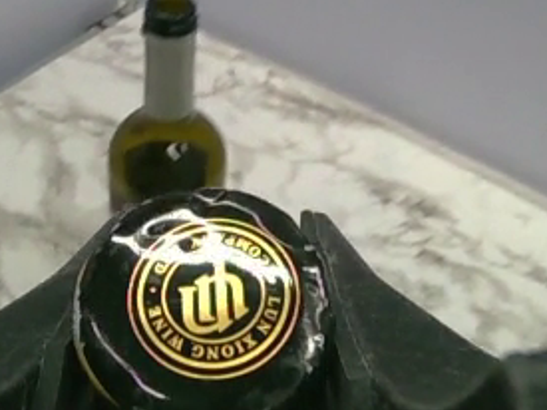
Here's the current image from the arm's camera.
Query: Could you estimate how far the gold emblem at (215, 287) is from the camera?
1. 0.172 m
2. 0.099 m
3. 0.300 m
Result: 2.
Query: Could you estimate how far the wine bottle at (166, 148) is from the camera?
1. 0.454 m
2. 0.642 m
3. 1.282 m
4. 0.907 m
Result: 1.
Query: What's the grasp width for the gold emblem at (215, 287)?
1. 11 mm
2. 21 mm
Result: 2.
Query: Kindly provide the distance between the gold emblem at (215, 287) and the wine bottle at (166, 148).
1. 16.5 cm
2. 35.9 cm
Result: 2.
